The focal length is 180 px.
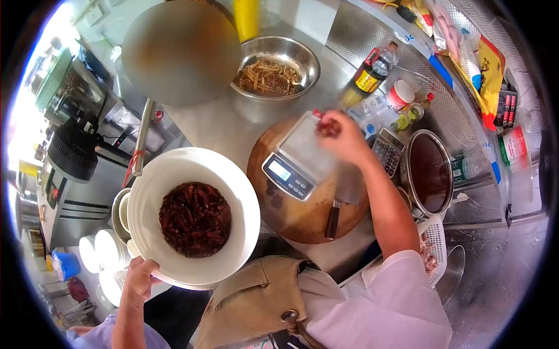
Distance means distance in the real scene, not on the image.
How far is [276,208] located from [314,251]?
20.8cm

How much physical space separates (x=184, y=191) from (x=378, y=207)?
2.056 ft

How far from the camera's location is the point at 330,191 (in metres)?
0.537

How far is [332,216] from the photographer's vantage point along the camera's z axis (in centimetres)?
50.7

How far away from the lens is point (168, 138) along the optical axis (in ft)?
3.833

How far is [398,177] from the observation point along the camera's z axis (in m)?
0.626

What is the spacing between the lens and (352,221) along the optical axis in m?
0.514

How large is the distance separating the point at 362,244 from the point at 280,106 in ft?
2.064

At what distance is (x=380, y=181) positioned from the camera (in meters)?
0.312

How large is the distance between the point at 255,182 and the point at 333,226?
0.271 m

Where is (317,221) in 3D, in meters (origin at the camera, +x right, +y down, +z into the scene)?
(0.108, 0.152, 0.508)

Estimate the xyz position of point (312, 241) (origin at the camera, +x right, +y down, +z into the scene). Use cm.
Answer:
(9.6, 21.3, 50.0)

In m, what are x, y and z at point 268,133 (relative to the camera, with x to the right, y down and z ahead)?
(-0.038, -0.115, 0.556)

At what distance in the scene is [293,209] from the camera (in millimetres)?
520

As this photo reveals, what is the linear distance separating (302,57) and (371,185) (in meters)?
0.552

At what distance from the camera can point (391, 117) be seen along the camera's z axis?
0.653 meters

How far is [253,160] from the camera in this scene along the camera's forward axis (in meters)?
0.557
